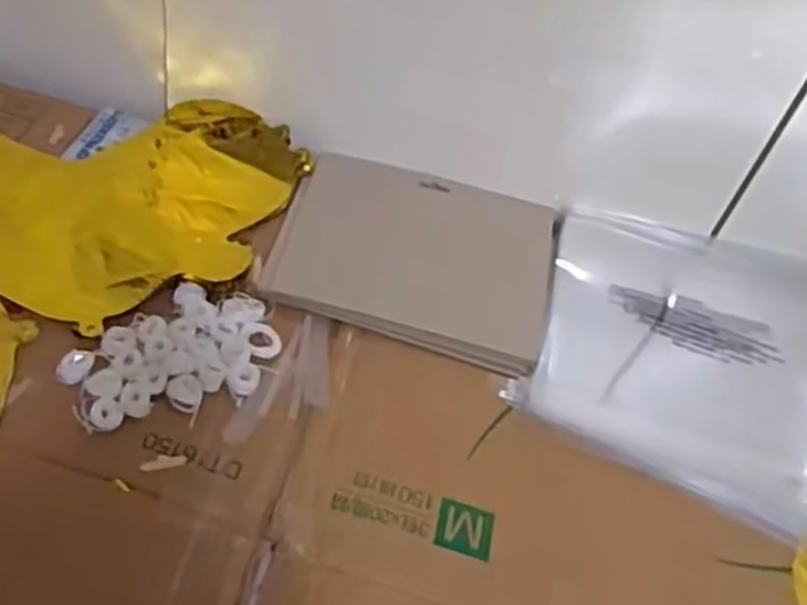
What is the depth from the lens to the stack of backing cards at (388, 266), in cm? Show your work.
Opposite edges: (276, 233), (549, 306)
Actual size across the view ≈ 21.1 cm
Apparent size = √((549 - 276)² + (306 - 233)²) = 283 px
Focal length ≈ 890 px
Depth = focal length × actual size / apparent size = 890 × 21.1 / 283 = 66.4 cm
